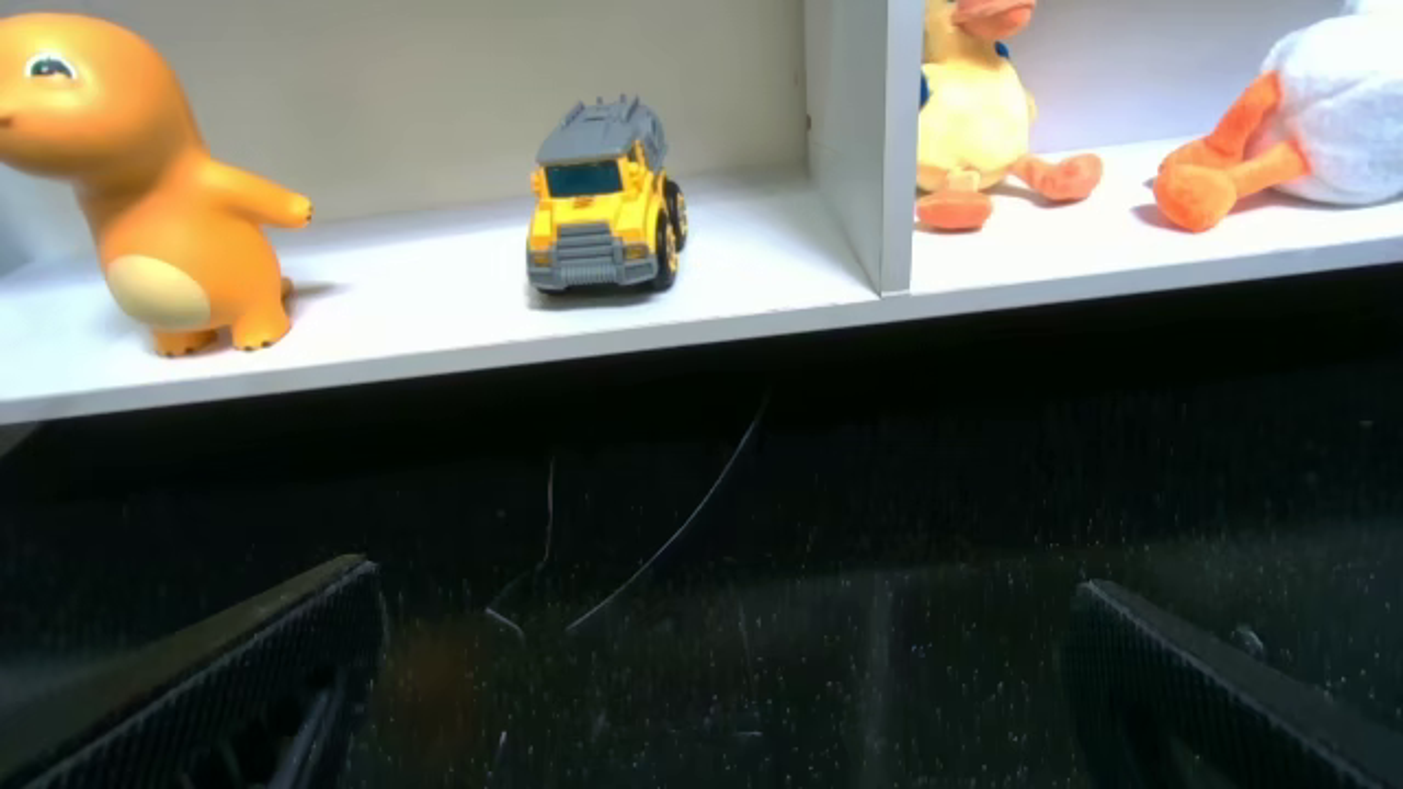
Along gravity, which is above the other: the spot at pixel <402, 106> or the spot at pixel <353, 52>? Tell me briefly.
The one that's higher is the spot at pixel <353, 52>.

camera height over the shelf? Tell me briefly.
The lens's height over the shelf is 14.3 cm.

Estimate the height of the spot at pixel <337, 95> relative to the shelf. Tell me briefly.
The spot at pixel <337, 95> is 7.4 cm above the shelf.

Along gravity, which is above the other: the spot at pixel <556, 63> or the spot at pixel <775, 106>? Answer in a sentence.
Of the spot at pixel <556, 63> and the spot at pixel <775, 106>, the spot at pixel <556, 63> is higher.

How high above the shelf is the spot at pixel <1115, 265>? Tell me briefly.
The spot at pixel <1115, 265> is 0.0 cm above the shelf.

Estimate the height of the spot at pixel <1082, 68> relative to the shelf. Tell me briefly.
The spot at pixel <1082, 68> is 3.9 cm above the shelf.

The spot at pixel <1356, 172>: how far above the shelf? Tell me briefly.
The spot at pixel <1356, 172> is 1.8 cm above the shelf.

